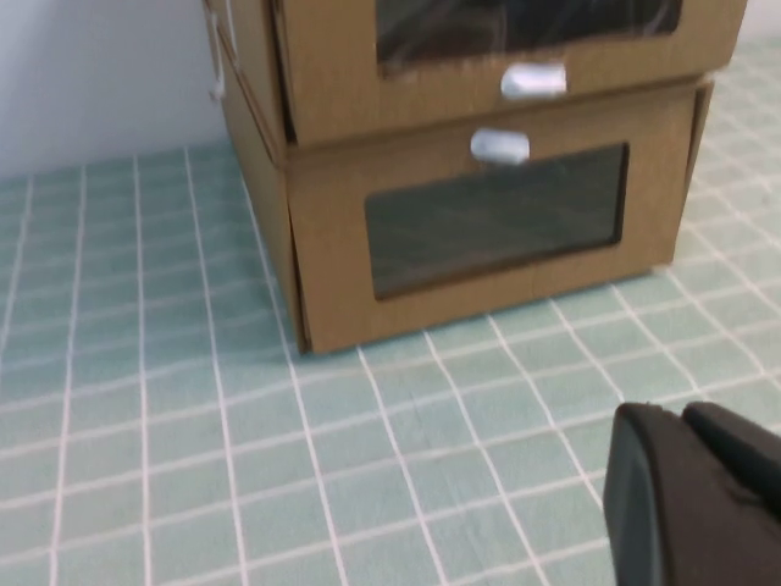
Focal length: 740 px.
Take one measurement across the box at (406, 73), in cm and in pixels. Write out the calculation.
Physical span ≈ 27.7 cm
Edges: (242, 73), (703, 73)
Span in the image = 703 - 242 = 461 px
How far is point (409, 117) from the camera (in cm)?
40.3
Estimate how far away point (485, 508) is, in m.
0.398
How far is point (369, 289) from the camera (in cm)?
46.9
